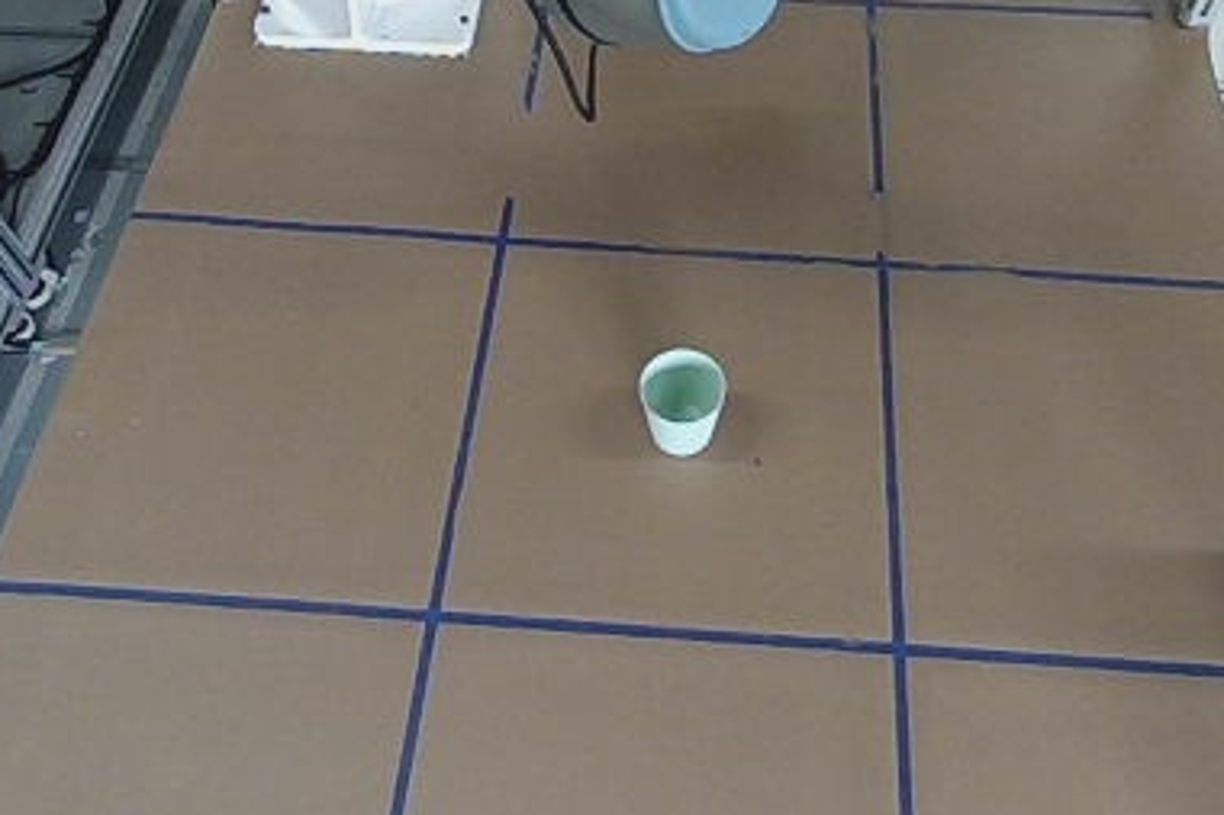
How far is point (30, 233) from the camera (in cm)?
214.5
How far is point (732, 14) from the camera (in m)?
0.792
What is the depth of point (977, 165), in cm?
131.3
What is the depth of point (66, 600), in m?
1.031
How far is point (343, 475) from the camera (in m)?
1.098
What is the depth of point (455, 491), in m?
1.089
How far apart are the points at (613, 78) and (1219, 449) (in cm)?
75.2
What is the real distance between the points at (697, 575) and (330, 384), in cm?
40.1
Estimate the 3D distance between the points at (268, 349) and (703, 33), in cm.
61.7
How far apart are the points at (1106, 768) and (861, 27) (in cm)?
86.5
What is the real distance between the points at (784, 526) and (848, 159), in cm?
44.6
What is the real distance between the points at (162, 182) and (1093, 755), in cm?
107.0
